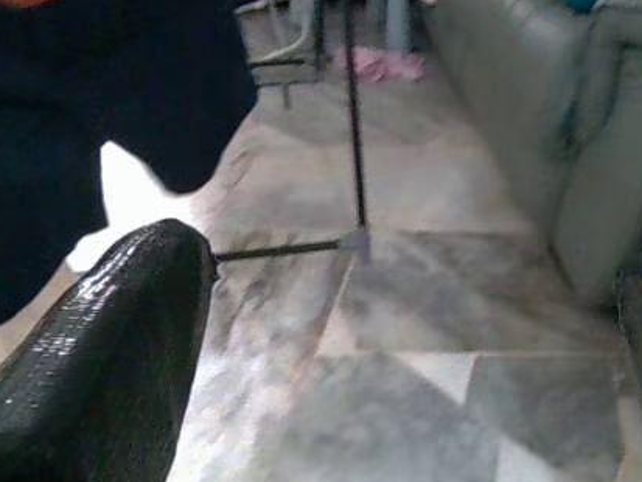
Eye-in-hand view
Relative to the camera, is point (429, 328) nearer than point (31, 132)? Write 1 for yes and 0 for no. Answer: 0
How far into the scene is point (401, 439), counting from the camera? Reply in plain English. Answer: Its depth is about 35.3 inches.
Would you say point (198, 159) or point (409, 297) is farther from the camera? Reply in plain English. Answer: Point (409, 297), I'd say.
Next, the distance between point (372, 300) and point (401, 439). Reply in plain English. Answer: I get 10.9 inches.
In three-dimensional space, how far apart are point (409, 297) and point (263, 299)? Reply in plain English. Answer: Roughly 10.1 inches.
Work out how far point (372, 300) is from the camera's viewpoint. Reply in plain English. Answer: I'd say 43.5 inches.
